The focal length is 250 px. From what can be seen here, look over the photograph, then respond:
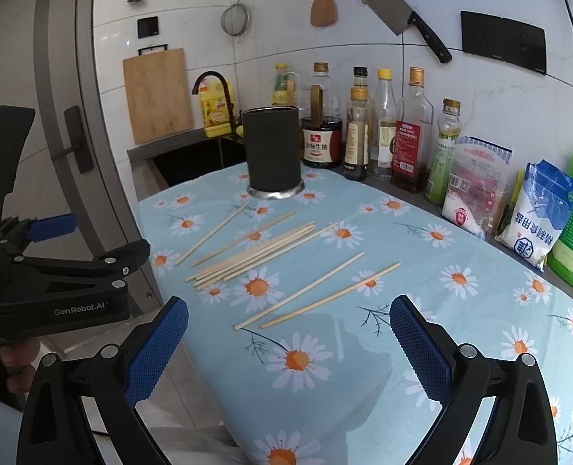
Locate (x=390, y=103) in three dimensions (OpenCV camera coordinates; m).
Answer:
(0.212, -0.260, 0.429)

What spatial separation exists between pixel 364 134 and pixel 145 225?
0.468m

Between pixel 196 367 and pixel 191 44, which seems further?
pixel 191 44

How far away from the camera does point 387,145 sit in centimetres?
46.9

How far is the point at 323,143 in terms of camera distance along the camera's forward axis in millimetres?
550

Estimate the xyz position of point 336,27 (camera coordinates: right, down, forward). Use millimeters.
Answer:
(127, -521, 471)

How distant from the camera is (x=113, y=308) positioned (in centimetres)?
9.9

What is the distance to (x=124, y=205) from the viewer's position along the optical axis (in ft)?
3.038

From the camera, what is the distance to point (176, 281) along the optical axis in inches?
11.93

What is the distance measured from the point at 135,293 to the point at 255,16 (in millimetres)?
1414

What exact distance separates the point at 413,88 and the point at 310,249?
14.41 inches

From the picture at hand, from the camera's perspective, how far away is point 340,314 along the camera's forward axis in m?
0.253

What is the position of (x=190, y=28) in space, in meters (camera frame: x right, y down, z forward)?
(-0.391, -0.830, 0.714)

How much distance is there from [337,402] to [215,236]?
11.57 inches

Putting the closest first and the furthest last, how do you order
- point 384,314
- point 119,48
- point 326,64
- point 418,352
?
point 418,352 → point 384,314 → point 326,64 → point 119,48

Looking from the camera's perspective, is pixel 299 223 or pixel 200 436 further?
pixel 200 436

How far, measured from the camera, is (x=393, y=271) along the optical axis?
0.299m

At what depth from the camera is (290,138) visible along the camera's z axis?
1.406 ft

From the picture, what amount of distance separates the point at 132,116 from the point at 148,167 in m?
0.262

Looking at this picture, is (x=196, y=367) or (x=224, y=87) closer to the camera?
(x=196, y=367)

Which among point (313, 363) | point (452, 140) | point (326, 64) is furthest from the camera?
point (326, 64)

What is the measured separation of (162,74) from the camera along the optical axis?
29.25 inches

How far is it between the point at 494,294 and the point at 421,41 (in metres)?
0.475
